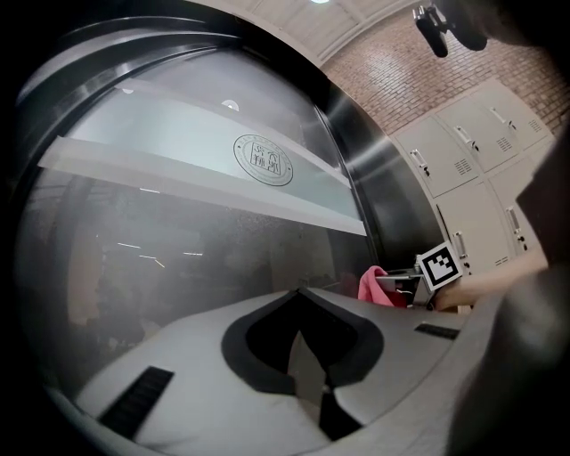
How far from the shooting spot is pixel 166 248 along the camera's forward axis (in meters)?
0.099

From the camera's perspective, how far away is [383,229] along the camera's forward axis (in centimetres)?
44.3

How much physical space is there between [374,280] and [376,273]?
0.021 m

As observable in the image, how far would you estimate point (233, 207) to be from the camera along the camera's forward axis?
0.155 meters

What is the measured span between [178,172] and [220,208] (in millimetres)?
65

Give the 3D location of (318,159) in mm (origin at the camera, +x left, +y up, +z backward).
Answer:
(-80, 189, -359)

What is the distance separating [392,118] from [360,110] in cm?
69.9

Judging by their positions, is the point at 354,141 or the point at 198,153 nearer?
the point at 198,153

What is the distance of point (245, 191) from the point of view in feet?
0.556

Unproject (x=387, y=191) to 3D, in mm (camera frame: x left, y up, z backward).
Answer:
(-383, 132, -454)

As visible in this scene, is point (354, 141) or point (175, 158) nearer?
point (175, 158)

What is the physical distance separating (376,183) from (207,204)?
58.7 cm

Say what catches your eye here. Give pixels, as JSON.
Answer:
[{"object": "round emblem", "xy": [263, 161]}]

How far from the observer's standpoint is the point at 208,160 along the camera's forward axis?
0.149 metres

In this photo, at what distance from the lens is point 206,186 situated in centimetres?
13.7

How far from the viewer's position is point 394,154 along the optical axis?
449 mm

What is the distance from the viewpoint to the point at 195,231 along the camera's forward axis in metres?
0.122

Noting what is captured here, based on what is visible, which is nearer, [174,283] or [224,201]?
[174,283]
